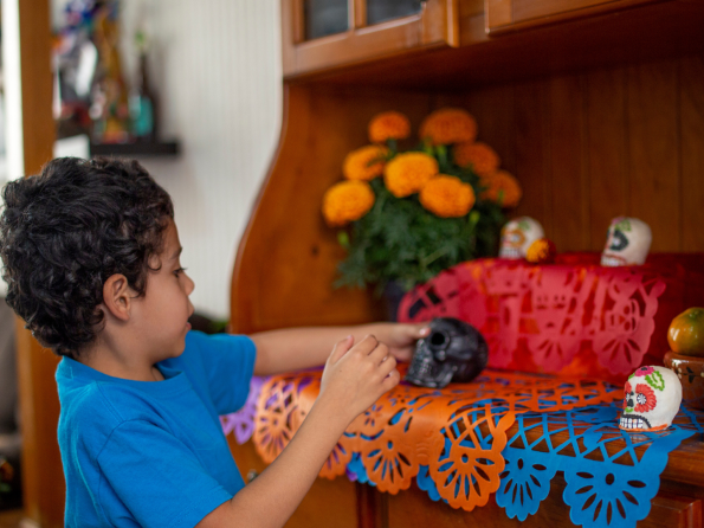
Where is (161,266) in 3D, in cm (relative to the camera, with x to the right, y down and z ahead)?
(-22, 0, 91)

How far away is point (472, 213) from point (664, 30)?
0.41 metres

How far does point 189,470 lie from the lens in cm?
81

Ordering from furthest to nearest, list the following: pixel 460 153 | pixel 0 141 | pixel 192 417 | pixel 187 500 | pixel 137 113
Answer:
pixel 0 141, pixel 137 113, pixel 460 153, pixel 192 417, pixel 187 500

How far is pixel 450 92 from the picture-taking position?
4.78 feet

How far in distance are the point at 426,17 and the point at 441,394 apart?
1.63ft

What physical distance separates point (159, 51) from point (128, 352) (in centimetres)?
160

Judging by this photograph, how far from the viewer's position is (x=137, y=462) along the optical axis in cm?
81

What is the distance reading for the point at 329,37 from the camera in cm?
121

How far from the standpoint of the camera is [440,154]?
4.35 feet

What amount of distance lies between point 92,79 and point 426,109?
130cm

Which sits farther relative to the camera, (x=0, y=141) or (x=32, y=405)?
(x=0, y=141)

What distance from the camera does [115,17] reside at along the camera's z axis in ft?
7.98

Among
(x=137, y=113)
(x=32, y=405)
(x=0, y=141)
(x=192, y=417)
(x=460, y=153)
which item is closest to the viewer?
(x=192, y=417)

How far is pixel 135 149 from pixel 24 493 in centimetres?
94

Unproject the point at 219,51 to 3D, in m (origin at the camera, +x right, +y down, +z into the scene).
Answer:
(-0.34, -0.55, 2.05)

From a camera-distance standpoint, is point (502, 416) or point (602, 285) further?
point (602, 285)

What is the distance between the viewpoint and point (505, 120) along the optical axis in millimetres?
1429

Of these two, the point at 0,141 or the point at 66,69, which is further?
the point at 0,141

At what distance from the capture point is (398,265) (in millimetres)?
1294

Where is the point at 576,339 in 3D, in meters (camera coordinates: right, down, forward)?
(0.30, 0.10, 1.09)

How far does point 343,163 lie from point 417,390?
48cm

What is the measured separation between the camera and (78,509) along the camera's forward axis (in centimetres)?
89
